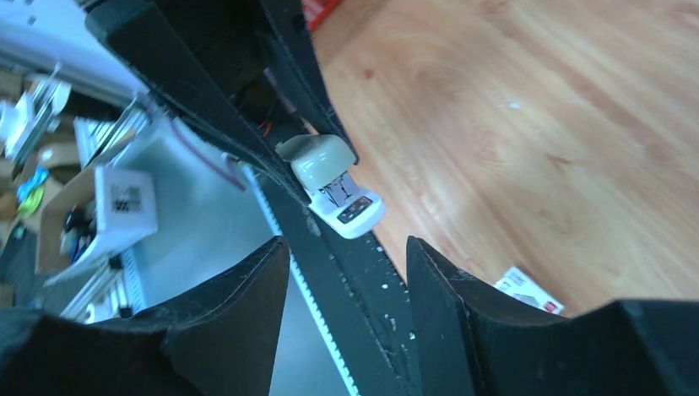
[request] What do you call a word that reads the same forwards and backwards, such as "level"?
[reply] A palindrome
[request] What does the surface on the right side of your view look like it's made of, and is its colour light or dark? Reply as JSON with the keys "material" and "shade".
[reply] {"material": "wood", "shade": "light"}
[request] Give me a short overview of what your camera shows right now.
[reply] Black gripper fingers near the top hold a small pale object with a metal middle and a dark label, and two more black fingers reach in from the bottom edge. A light wooden surface fills the right side, with a small white printed piece lying on it. On the left, a blurry background shows a pale grey surface and a box with things in it.
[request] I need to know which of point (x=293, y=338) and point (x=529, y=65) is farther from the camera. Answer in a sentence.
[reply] Ranking point (x=293, y=338) and point (x=529, y=65) by depth, the farther comes out as point (x=293, y=338).
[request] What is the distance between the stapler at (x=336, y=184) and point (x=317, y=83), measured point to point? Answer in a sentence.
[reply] The real-world distance between the stapler at (x=336, y=184) and point (x=317, y=83) is approximately 1.9 inches.
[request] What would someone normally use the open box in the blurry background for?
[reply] Holding or storing things
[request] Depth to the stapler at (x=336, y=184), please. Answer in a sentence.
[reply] Measured from the camera, the stapler at (x=336, y=184) is 6.9 inches away.
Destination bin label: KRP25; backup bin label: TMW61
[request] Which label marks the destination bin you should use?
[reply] The destination bin's label is KRP25.
